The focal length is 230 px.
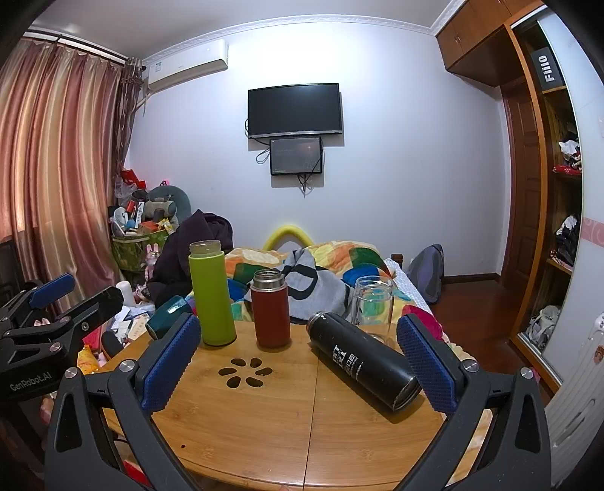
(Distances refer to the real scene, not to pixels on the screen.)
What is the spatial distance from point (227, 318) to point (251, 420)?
0.197 m

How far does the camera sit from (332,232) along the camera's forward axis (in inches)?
74.72

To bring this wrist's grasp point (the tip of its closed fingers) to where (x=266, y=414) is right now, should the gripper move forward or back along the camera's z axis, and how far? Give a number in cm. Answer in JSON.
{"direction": "forward", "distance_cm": 10.2}

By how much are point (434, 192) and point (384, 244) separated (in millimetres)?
644

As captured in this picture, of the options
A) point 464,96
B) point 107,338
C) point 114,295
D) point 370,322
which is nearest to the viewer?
point 114,295

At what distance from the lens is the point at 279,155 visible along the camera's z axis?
1707 mm

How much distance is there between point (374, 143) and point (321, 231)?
2.803ft

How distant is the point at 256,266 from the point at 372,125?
1.463m

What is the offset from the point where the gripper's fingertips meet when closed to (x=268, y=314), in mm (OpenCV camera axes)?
(-46, 64, 235)

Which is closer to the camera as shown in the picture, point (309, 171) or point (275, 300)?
point (275, 300)

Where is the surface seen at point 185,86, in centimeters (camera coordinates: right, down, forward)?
(-107.5, -158.6, 164.5)

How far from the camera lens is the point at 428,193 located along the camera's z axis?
1.707 meters

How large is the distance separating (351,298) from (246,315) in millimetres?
320

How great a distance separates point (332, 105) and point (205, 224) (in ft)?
4.342

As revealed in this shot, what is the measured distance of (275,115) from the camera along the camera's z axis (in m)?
1.622

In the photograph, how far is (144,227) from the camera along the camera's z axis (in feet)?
5.269

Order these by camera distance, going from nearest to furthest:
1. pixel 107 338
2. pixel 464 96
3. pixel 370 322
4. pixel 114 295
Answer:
pixel 114 295 < pixel 370 322 < pixel 107 338 < pixel 464 96

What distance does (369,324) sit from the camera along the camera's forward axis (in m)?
0.342

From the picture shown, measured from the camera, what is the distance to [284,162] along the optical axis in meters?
1.721

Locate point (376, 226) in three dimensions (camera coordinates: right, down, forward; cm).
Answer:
(65.5, -19.9, 184.0)

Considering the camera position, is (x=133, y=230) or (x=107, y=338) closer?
(x=107, y=338)

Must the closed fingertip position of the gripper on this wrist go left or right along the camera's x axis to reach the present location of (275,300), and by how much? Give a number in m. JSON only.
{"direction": "left", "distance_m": 0.035}

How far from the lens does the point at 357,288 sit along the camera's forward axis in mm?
362

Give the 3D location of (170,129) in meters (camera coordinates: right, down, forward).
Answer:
(-1.206, -1.160, 1.773)

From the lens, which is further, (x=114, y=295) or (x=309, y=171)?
(x=309, y=171)

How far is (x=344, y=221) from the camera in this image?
1861 millimetres

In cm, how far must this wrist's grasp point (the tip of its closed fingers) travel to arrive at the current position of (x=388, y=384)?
17.7
